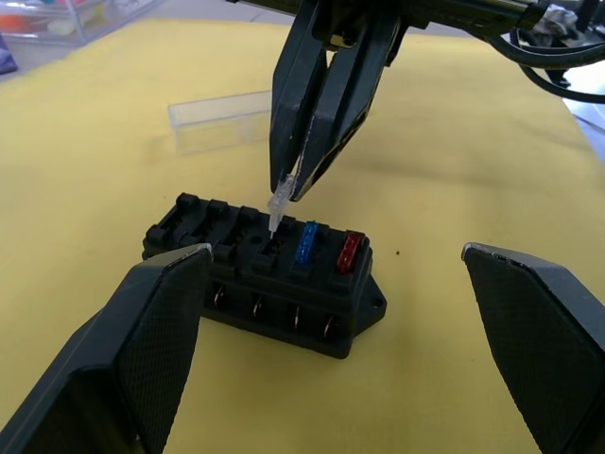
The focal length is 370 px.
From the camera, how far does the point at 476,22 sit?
126 millimetres

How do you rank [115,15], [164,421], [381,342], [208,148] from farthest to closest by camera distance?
[115,15]
[208,148]
[381,342]
[164,421]

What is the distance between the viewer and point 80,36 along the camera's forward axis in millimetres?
484

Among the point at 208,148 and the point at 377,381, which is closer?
the point at 377,381

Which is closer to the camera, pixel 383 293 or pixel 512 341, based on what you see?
pixel 512 341

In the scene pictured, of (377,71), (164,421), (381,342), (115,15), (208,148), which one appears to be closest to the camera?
(164,421)

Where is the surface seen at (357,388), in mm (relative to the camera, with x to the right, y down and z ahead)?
(20, 60, 136)

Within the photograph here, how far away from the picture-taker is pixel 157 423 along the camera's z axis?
67mm

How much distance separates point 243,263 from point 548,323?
10.2 centimetres

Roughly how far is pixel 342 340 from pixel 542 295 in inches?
3.33

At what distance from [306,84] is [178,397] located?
0.315ft

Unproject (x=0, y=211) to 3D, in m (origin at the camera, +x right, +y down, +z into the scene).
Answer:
(-0.171, -0.008, 0.208)

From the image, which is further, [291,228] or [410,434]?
[291,228]

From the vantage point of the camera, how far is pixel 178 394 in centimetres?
7.6

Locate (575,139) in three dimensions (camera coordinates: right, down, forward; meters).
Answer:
(0.206, -0.065, 0.276)

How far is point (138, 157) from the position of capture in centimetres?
25.1

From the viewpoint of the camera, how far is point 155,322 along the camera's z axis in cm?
6.7

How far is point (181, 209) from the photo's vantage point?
0.16m

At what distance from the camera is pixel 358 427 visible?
0.12m

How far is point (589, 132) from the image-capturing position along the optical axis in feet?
0.93

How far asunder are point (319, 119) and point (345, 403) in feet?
0.32

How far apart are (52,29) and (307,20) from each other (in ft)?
1.71
